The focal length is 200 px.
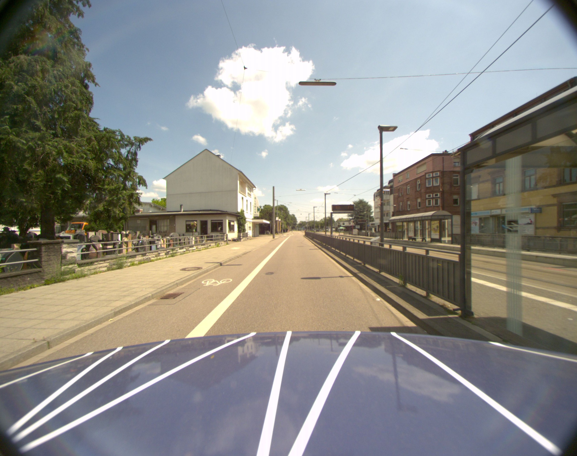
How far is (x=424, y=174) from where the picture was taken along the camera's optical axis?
37061 millimetres

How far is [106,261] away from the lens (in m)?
8.22

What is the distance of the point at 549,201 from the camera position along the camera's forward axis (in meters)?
18.8

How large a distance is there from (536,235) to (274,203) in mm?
31556

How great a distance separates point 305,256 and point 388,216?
46942mm

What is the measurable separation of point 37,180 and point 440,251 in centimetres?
2296

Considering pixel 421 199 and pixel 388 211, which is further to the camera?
pixel 388 211

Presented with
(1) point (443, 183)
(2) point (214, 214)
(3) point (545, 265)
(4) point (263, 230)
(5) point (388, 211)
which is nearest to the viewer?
(3) point (545, 265)

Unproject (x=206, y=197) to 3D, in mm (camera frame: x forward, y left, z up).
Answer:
(31113, 12697, 5008)

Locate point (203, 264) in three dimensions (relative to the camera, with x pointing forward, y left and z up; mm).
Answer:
(9491, 4025, -1601)

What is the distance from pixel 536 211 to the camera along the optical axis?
1951 centimetres

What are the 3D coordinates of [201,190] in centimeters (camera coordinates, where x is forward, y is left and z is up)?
(3146, 1375, 612)

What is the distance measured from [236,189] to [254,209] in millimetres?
10314

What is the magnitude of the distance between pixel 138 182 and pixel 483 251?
2062 centimetres

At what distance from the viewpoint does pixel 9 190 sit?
789 centimetres

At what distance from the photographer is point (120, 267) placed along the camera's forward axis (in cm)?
739

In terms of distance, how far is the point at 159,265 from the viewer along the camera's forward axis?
8859 mm

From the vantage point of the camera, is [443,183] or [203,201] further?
[443,183]

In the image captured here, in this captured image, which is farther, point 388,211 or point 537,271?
point 388,211

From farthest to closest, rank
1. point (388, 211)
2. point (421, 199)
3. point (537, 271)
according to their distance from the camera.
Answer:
1. point (388, 211)
2. point (421, 199)
3. point (537, 271)

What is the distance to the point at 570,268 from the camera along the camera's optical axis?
8.52 m

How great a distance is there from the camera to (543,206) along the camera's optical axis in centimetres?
1927

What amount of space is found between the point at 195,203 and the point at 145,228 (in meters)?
7.53
